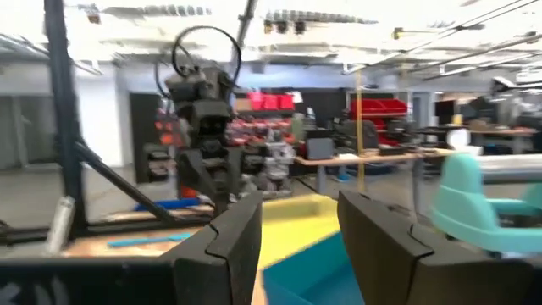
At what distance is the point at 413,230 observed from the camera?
0.231 ft

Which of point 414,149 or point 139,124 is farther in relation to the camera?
point 139,124

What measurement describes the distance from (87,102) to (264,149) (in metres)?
5.117

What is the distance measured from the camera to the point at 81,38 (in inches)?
149.97

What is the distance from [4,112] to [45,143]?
2.421ft

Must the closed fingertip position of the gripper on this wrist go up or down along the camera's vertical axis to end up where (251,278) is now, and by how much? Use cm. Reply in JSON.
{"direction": "down", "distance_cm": 1.9}

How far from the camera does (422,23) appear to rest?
4094 mm

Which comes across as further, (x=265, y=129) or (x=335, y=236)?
(x=265, y=129)

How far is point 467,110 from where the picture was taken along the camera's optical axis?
4.915 metres

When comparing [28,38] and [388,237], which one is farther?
[28,38]

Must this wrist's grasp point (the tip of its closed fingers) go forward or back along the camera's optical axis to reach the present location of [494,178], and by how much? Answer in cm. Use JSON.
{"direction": "forward", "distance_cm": 11.1}

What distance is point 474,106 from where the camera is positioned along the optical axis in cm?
492.6

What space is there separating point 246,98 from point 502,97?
16.997 feet

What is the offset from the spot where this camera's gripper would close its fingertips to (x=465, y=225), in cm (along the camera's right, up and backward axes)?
(14.0, -3.8, -10.3)

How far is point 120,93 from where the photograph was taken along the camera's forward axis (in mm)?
4569

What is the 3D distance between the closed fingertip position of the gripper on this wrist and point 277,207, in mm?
659

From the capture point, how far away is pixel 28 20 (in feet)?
11.213

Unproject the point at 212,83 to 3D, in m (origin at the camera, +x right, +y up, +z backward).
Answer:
(-0.096, 0.113, -0.443)

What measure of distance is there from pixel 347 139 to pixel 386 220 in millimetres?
2971

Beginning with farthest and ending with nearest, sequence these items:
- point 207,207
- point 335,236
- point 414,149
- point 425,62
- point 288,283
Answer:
point 425,62 → point 414,149 → point 207,207 → point 335,236 → point 288,283

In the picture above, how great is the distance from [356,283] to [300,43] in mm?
4760

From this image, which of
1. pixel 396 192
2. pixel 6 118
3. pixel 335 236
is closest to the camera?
pixel 335 236

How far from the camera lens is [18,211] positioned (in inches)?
124.33

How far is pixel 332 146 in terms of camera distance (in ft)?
7.808

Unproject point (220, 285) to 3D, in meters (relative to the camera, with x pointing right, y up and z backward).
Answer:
(-0.010, -0.026, -0.054)

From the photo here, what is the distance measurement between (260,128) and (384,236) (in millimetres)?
2258

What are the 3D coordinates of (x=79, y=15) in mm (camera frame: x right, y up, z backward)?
(-2370, 1690, -3332)
